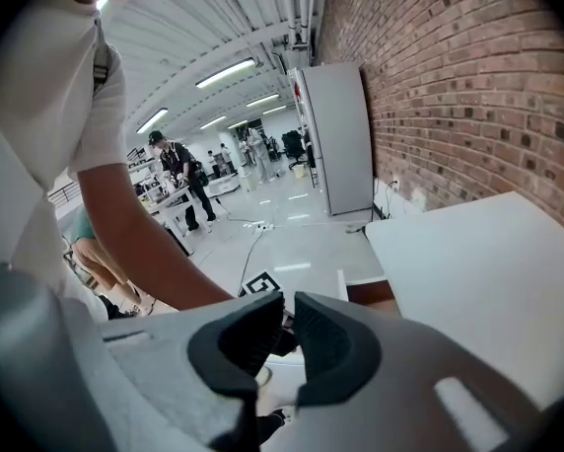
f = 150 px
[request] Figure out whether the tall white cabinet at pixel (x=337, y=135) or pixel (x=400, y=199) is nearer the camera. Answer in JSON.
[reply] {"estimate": "pixel (x=400, y=199)"}
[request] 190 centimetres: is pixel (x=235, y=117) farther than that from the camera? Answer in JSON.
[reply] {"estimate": true}
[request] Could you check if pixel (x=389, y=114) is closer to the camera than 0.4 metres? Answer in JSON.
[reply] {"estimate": false}
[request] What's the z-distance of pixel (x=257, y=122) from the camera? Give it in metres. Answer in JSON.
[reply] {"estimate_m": 3.871}
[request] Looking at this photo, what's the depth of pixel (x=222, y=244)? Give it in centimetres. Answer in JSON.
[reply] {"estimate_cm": 178.0}
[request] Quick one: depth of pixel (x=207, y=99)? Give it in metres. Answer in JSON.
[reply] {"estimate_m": 3.153}
